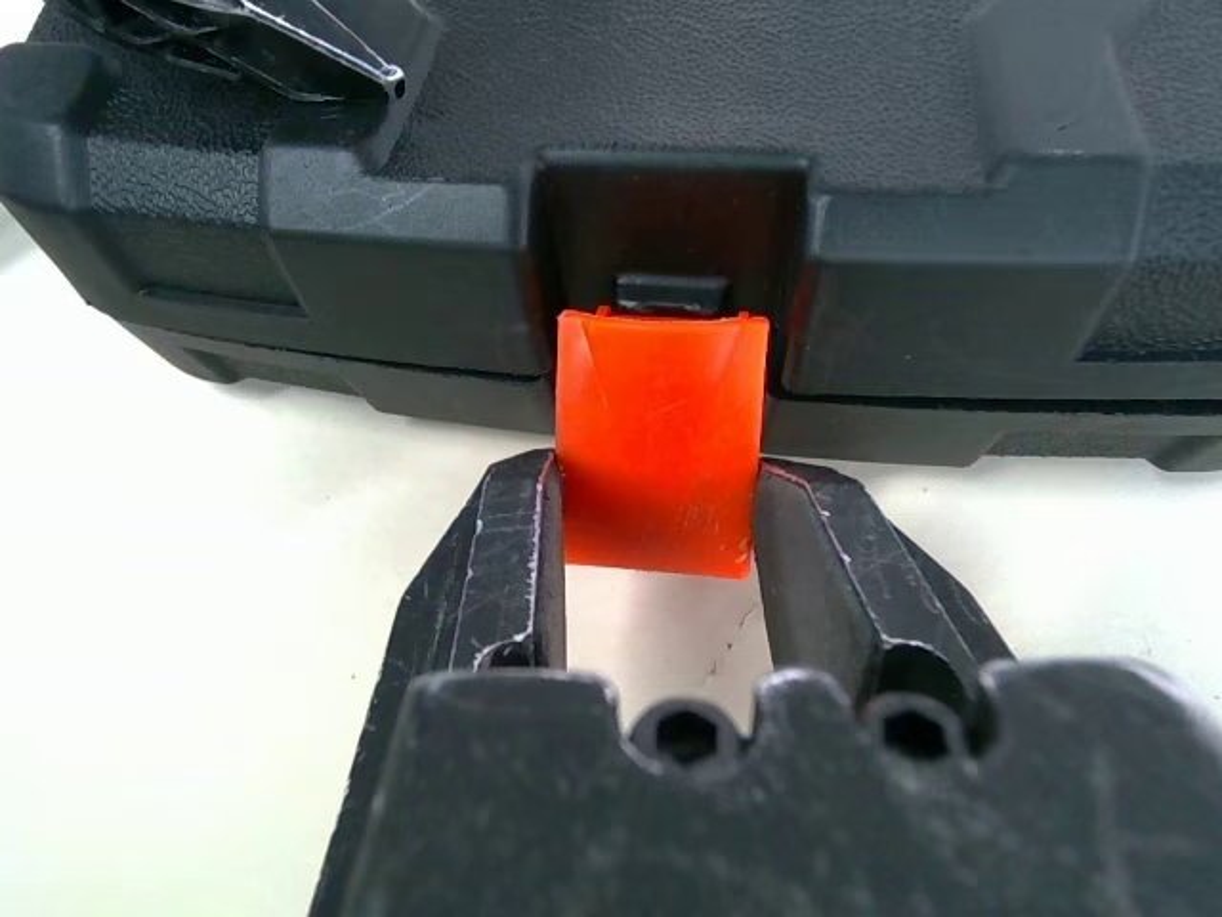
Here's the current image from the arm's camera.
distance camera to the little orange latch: 4 in
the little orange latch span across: 1 in
